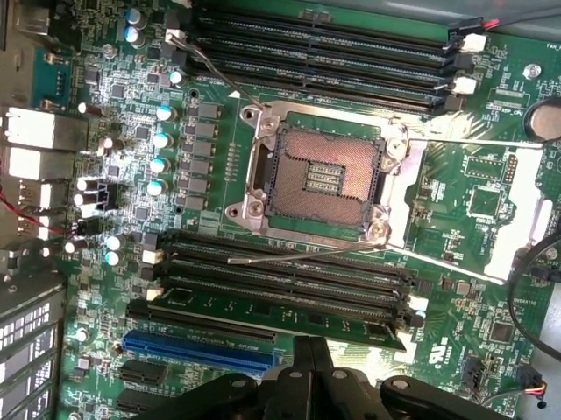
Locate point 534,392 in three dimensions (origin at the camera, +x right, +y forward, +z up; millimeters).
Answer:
(153, 205, -107)

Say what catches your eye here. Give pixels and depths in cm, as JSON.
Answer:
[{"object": "empty processor socket", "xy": [320, 175], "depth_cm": 19.6}, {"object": "motherboard", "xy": [456, 220], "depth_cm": 19.7}]

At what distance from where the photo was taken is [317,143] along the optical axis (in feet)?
0.631

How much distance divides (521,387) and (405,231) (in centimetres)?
12.6

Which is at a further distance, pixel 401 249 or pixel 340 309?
pixel 340 309

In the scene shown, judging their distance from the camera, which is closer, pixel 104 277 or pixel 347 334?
pixel 347 334

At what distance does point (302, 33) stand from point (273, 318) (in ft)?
0.507

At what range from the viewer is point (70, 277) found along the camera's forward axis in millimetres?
211

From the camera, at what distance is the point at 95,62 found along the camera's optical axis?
0.193m

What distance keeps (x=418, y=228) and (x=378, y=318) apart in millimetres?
57

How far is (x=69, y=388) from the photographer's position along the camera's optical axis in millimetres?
221

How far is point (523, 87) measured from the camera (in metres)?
0.186

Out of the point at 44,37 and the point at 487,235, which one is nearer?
the point at 44,37

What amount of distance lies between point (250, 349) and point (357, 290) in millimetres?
76

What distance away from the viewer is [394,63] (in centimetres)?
18.4

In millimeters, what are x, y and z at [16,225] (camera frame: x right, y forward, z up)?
(-145, 188, -6)

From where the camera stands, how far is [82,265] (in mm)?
210

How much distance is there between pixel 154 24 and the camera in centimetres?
18.9
